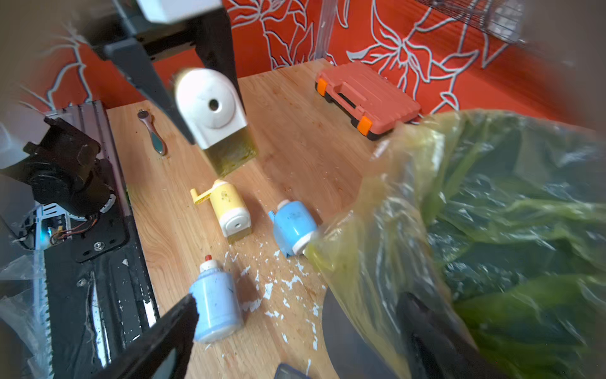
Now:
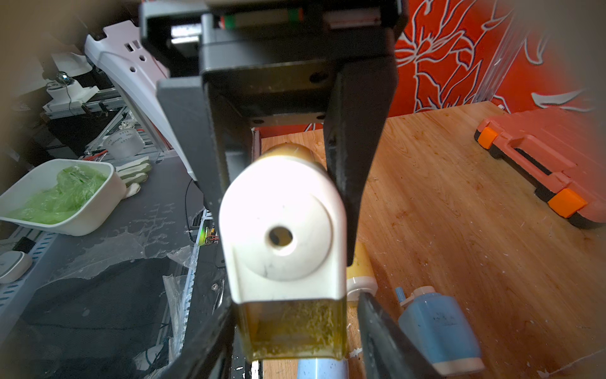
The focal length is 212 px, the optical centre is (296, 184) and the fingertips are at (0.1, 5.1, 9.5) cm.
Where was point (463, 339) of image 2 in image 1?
[306, 223]
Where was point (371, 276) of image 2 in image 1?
[242, 206]
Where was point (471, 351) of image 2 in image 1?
[310, 229]
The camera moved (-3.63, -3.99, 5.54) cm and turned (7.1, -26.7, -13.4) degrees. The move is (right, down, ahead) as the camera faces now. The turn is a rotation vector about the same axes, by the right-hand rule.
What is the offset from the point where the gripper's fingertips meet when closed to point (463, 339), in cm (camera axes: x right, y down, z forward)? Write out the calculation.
In image 1: (306, 223)
Lens distortion: small, but non-square pixels can throw off triangulation
Estimated depth ~ 22.1 cm
Right of the camera ~ 17.4 cm
Down from the camera ~ 15.0 cm
From the fingertips = (right, down, depth) - fingertips = (17.4, 15.0, 22.1) - (0.1, 5.1, 9.5) = (17.3, 9.9, 12.6) cm
Between the fingers? no
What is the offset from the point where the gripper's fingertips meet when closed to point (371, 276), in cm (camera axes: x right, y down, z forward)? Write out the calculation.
In image 1: (242, 206)
Lens distortion: small, but non-square pixels can throw off triangulation
Estimated depth ~ 27.1 cm
Right of the camera ~ 9.6 cm
Down from the camera ~ 10.9 cm
From the fingertips = (right, down, depth) - fingertips = (9.6, 10.9, 27.1) - (0.1, 5.1, 9.5) = (9.5, 5.8, 17.6) cm
Between the fingers? no
